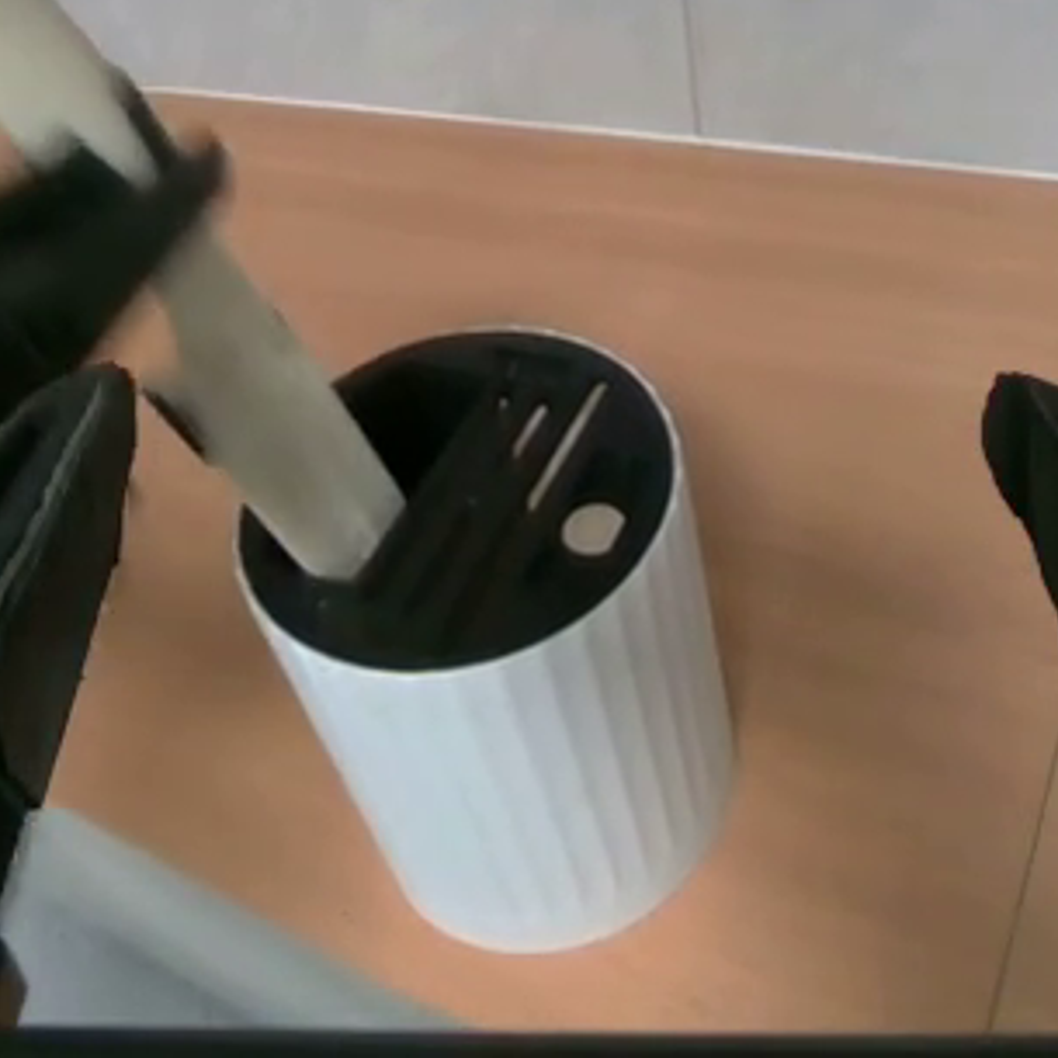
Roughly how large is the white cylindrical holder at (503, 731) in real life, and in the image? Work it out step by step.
Actual span ≈ 24.1 cm
Edge pixels: (426, 344), (547, 950)
Apparent span = sqrt((547 - 426)^2 + (950 - 344)^2) = 618 px
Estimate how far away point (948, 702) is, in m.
0.506
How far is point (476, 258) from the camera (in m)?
0.837
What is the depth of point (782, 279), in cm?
74.3
